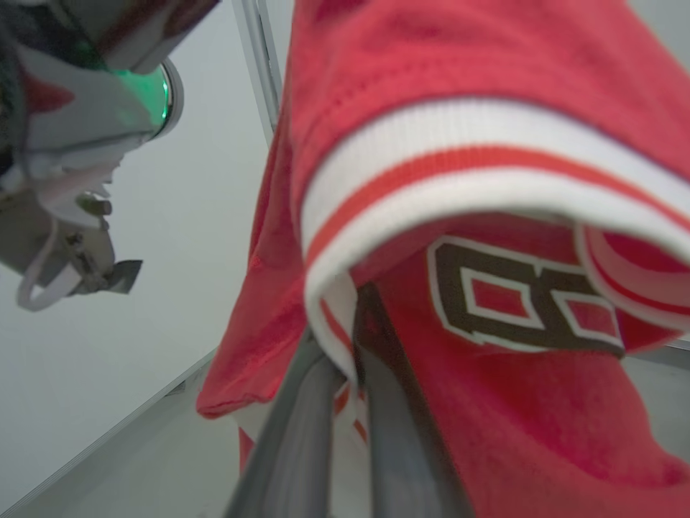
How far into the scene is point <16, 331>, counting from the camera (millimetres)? Estimated at 492 millimeters.
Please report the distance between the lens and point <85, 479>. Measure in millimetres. Roughly 581 millimeters.
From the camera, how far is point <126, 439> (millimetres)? Roughly 659 millimeters.
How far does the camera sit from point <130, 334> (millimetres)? It's about 631 millimeters away.
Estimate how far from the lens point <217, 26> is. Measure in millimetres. It's roughly 665 millimeters from the lens.
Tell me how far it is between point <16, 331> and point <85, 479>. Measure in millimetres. ~291 millimeters
